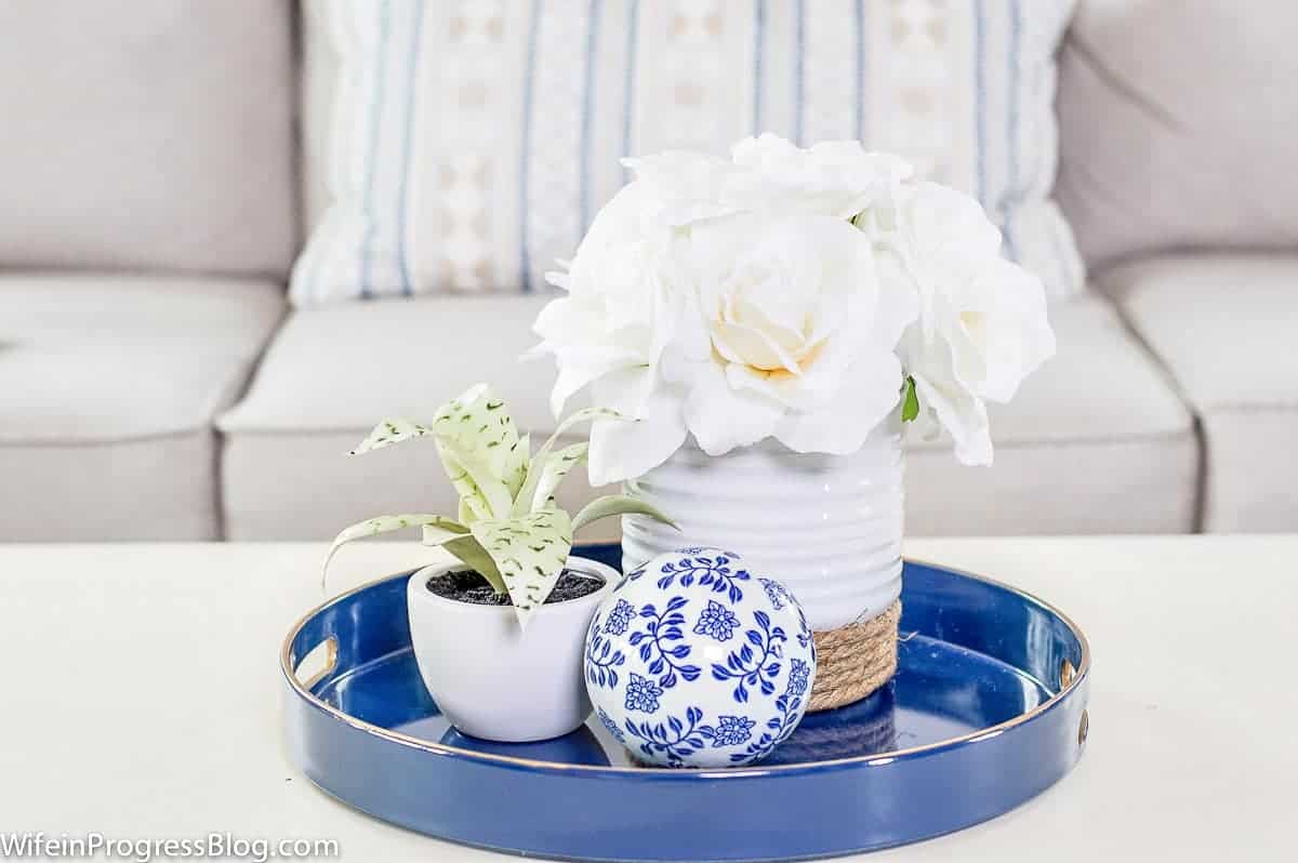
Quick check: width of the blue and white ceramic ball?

9 centimetres or so.

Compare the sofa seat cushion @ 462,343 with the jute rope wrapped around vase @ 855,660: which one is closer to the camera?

The jute rope wrapped around vase sits closer.

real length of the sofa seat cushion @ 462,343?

That's around 71 centimetres.

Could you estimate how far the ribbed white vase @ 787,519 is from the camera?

Somewhere near 104 centimetres.

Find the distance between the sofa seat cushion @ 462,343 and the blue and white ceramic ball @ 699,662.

95 centimetres

